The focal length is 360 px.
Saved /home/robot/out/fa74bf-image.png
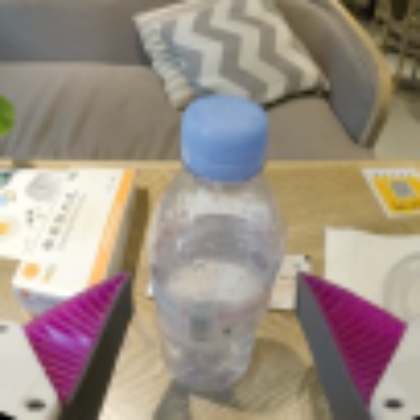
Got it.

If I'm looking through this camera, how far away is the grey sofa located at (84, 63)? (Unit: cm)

Around 122.3 cm

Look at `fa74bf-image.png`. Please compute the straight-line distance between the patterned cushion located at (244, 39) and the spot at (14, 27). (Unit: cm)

Around 92.3 cm

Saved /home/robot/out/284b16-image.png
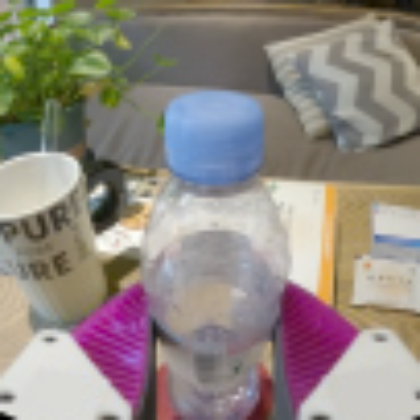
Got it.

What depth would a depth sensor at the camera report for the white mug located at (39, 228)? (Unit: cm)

Around 22.7 cm

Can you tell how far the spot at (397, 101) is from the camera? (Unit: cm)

Around 93.4 cm

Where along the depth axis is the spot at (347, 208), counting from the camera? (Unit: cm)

Around 41.3 cm

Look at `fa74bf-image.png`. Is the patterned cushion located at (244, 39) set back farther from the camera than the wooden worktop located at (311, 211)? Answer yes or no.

Yes

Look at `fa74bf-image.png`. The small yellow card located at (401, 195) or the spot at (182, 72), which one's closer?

The small yellow card located at (401, 195)

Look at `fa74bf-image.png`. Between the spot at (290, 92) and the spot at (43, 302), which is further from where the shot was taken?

The spot at (290, 92)

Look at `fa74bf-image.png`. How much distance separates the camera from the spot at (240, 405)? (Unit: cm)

Around 24.6 cm

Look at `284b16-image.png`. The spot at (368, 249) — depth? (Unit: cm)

Around 35.2 cm

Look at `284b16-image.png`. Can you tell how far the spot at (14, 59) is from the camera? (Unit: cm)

Around 31.4 cm

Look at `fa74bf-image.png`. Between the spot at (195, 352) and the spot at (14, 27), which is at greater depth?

The spot at (14, 27)

